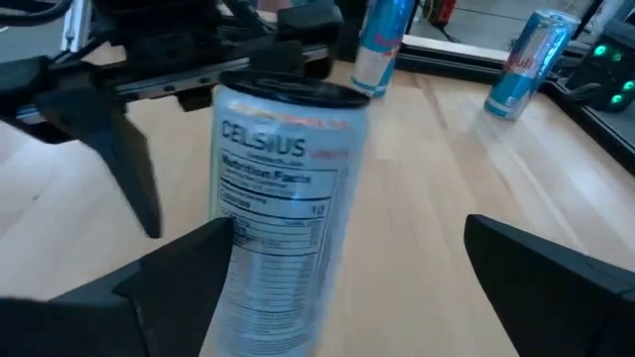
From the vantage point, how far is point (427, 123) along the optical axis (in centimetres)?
41.7

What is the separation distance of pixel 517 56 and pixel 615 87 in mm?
3187

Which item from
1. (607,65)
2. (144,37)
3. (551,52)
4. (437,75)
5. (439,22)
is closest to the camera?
(144,37)

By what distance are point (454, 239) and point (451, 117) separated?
0.726 feet

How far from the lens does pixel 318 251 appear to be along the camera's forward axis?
0.384 feet

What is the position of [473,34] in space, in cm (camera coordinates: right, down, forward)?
(171.4, -156.1, 349.1)

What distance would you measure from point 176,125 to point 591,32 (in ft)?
14.26

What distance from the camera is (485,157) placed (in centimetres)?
37.8

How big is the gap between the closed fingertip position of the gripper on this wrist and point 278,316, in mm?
45

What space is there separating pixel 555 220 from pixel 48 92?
402mm

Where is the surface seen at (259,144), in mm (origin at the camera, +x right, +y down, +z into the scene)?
(-17, -10, 96)

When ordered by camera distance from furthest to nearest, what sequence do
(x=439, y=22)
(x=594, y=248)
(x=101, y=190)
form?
(x=439, y=22)
(x=594, y=248)
(x=101, y=190)

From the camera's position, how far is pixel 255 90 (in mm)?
96

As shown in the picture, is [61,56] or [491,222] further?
[61,56]

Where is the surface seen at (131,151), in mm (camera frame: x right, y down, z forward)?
(-88, -13, 153)

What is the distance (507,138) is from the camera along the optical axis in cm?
42.0

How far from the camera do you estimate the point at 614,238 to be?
0.31 m

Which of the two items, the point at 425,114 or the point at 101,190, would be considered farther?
the point at 425,114

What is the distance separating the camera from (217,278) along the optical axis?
94 mm

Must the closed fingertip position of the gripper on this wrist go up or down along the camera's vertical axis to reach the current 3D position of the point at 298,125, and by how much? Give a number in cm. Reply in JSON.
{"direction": "up", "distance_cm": 3.4}

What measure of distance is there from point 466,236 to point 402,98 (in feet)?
1.25

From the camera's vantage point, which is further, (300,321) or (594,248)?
(594,248)

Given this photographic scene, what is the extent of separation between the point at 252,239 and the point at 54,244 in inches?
7.56

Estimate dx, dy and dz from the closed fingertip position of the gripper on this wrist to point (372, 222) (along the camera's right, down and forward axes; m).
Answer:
(0.038, 0.020, 0.168)

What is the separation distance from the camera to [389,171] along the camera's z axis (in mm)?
332

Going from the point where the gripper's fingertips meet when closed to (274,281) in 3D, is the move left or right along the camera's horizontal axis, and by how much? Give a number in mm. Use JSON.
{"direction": "left", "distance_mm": 26}

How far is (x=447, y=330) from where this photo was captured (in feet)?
0.71
